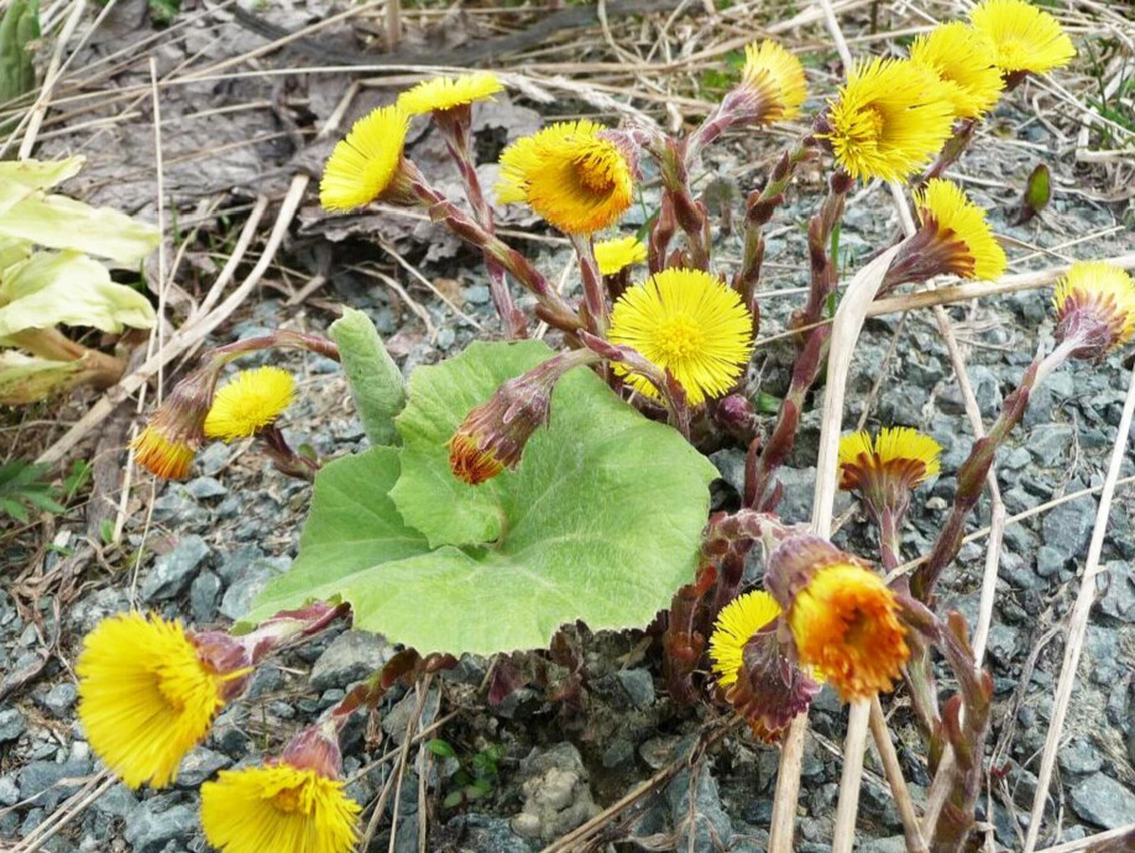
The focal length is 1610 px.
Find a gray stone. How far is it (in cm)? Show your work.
Pixel: (554, 794)
Edge pixels: (543, 841), (565, 743)
Size in the image = √((565 − 543)² + (841 − 743)²) = 100 px
True size ≈ 2.0 cm
Distance = focal length × true size ÷ size in the image = 1610 × 2.0 ÷ 100 = 32.2 cm
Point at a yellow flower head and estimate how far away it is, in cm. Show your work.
Pixel: (145, 696)
Edge pixels: (134, 613), (157, 786)
Size in the image = √((157 − 134)² + (786 − 613)²) = 175 px
True size ≈ 2.8 cm
Distance = focal length × true size ÷ size in the image = 1610 × 2.8 ÷ 175 = 25.8 cm
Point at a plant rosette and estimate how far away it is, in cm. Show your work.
Pixel: (506, 527)
Edge pixels: (302, 538), (706, 497)
Size in the image = √((706 − 302)² + (538 − 497)²) = 406 px
True size ≈ 7.9 cm
Distance = focal length × true size ÷ size in the image = 1610 × 7.9 ÷ 406 = 31.3 cm
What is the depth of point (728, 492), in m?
0.37
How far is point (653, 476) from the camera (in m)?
0.30
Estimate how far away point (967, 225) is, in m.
0.32
